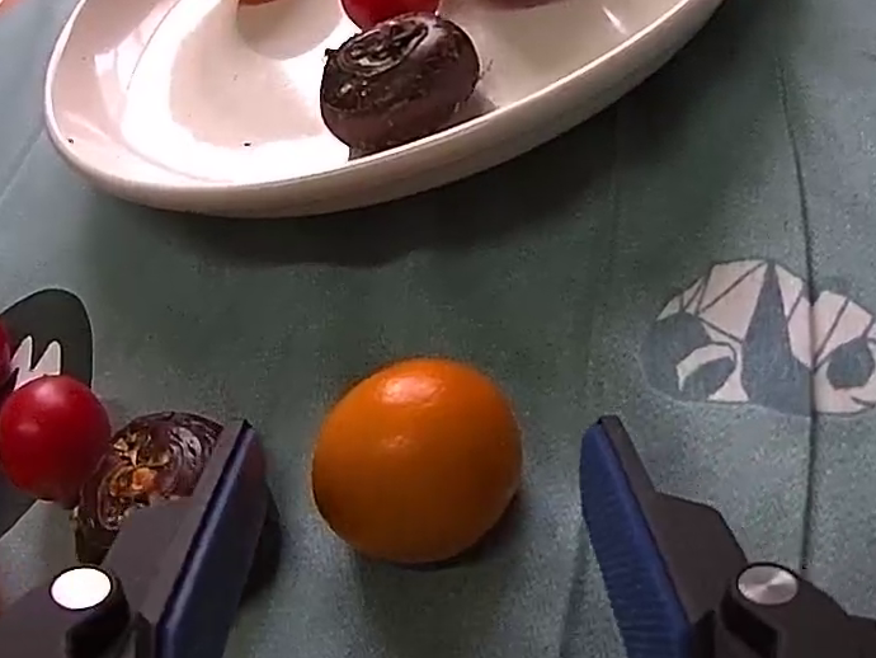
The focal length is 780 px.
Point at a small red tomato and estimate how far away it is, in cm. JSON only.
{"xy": [52, 433], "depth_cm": 16.4}
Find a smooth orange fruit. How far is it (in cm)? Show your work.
Location: (419, 451)
Opposite edges: (312, 461), (521, 461)
Size in pixels = 521 - 312 = 209 px
Physical size ≈ 3.5 cm
Distance from the camera = focal length · physical size / size in pixels = 780 · 3.5 / 209 = 13.1 cm
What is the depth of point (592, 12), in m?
0.213
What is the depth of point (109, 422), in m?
0.178
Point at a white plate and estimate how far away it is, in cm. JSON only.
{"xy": [179, 95], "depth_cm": 25.9}
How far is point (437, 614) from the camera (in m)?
0.128
